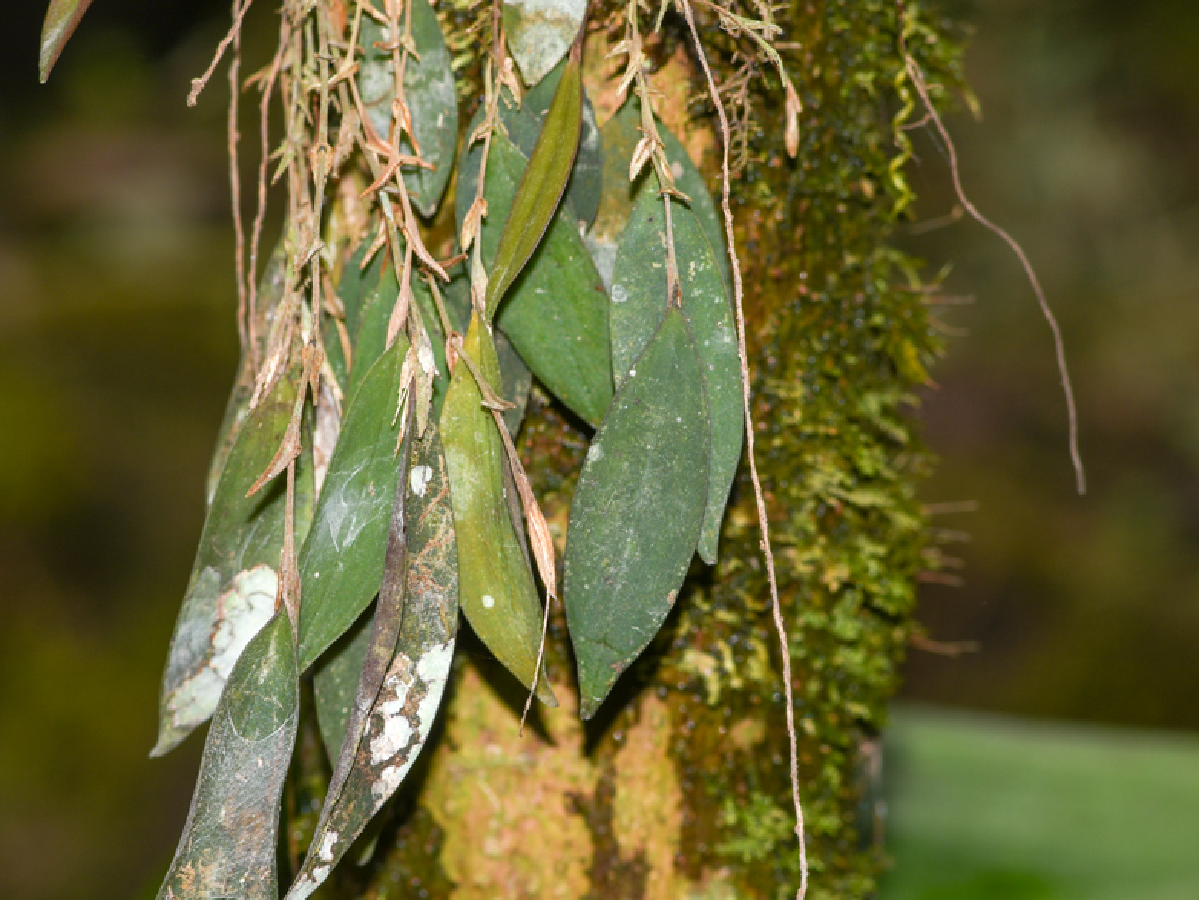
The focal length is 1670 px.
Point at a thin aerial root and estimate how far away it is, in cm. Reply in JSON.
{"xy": [1015, 249], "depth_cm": 20.5}
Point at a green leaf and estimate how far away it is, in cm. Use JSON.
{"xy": [399, 678], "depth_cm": 17.7}
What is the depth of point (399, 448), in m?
0.180
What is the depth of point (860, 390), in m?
0.226
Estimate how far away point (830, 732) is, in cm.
22.4
